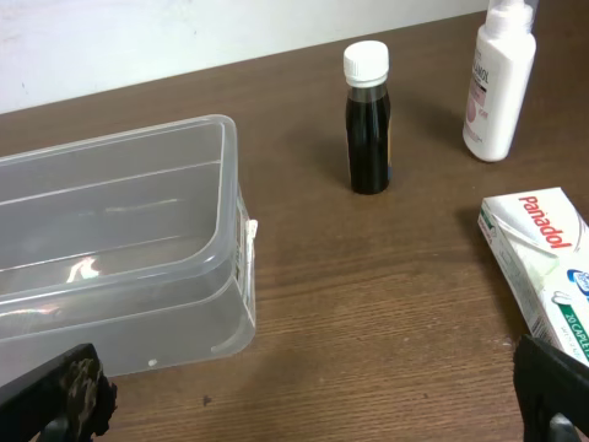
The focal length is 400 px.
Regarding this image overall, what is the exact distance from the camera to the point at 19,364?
220 millimetres

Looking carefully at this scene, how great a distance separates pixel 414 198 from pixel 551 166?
11.5cm

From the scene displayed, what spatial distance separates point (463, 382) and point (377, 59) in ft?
0.673

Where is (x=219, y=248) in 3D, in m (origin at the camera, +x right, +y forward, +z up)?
(-0.034, 0.181, -0.013)

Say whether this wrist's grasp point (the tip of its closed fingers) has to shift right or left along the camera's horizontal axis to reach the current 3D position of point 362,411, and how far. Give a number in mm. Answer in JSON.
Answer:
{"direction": "right", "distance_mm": 38}

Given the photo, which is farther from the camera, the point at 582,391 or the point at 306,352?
the point at 306,352

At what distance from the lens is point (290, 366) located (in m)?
0.239

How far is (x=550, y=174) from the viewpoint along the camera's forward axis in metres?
0.316

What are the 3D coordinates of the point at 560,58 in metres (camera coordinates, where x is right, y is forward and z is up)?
(0.294, 0.439, 0.180)

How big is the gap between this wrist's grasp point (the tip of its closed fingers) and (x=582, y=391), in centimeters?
5.7

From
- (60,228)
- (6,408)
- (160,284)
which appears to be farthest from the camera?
(60,228)

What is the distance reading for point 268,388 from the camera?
23.3 cm

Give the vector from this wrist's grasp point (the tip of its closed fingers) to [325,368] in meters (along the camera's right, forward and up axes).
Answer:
(0.019, 0.140, -0.053)

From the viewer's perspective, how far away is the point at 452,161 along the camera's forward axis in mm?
345

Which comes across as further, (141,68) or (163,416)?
(141,68)

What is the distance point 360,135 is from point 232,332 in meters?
0.166

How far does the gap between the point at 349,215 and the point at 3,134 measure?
508 millimetres

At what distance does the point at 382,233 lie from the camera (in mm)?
300

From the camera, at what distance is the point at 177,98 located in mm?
522

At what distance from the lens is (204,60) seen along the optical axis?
56.9 cm

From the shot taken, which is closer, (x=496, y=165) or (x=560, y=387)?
(x=560, y=387)

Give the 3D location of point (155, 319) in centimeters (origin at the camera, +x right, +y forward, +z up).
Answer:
(-7.1, 20.2, -5.0)

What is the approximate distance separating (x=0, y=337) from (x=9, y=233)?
148 mm

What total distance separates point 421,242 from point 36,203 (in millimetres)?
286

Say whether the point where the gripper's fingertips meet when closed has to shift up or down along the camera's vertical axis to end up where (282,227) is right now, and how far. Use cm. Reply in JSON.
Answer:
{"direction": "up", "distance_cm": 2.9}

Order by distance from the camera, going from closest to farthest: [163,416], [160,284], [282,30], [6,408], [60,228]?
[6,408]
[160,284]
[163,416]
[60,228]
[282,30]

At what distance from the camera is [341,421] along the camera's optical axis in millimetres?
213
